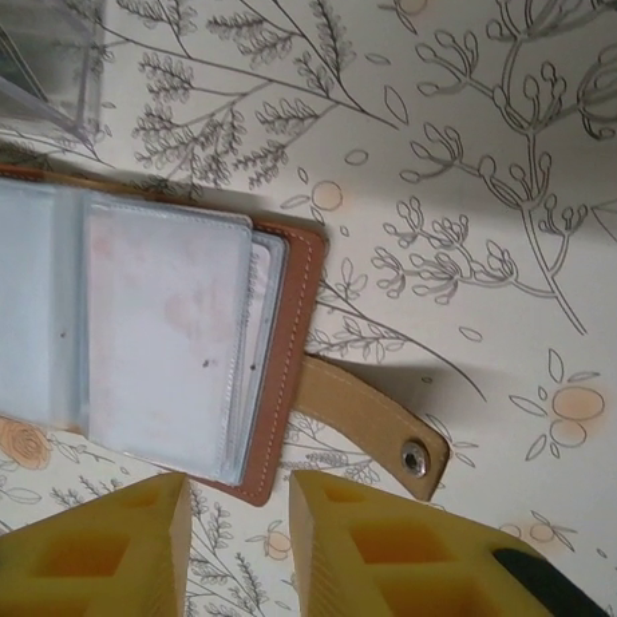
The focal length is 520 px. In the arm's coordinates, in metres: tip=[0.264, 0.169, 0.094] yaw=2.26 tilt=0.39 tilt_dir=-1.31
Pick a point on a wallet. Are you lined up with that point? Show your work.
Wallet: pixel (115, 315)
Spot straight below the gripper: (327, 337)
Error right in the image ≈ -0.071 m
Error up in the image ≈ 0.004 m
Image right, in the arm's axes = (cos(yaw), sin(yaw)) = (cos(2.26), sin(2.26)) = (-0.636, 0.772)
Image up, in the arm's axes = (-sin(yaw), cos(yaw)) = (-0.772, -0.636)
Move = error right × image right + error up × image up = -0.071 × (-0.636, 0.772) + 0.004 × (-0.772, -0.636) = (0.042, -0.057) m
New position = tip + move = (0.264, 0.169) + (0.042, -0.057) = (0.306, 0.112) m
Distance to move = √(0.042² + (-0.057)²) = 0.071 m
Lined up (within 0.02 m)? 0.071 ≥ 0.02, so no
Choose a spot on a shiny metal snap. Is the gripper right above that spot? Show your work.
Shiny metal snap: pixel (415, 457)
Spot straight below the gripper: (327, 337)
Error right in the image ≈ 0.029 m
Error up in the image ≈ -0.026 m
Image right, in the arm's axes = (cos(yaw), sin(yaw)) = (cos(2.26), sin(2.26)) = (-0.636, 0.772)
Image up, in the arm's axes = (-sin(yaw), cos(yaw)) = (-0.772, -0.636)
Move = error right × image right + error up × image up = 0.029 × (-0.636, 0.772) + (-0.026) × (-0.772, -0.636) = (0.002, 0.039) m
New position = tip + move = (0.264, 0.169) + (0.002, 0.039) = (0.266, 0.208) m
Distance to move = √(0.002² + 0.039²) = 0.039 m
Lined up (within 0.02 m)? 0.039 ≥ 0.02, so no
